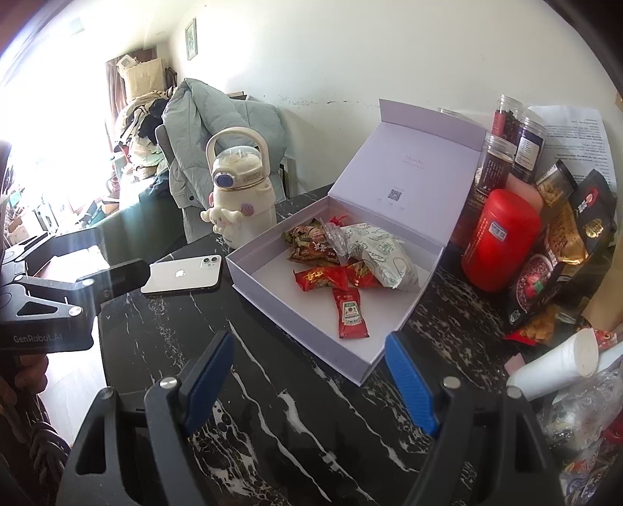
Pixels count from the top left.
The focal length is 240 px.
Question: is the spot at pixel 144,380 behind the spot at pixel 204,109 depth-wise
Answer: no

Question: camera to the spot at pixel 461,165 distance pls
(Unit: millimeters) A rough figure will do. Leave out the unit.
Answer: 339

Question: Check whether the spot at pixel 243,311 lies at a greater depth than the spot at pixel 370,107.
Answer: no

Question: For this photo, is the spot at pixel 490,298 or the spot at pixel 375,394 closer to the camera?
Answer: spot at pixel 375,394

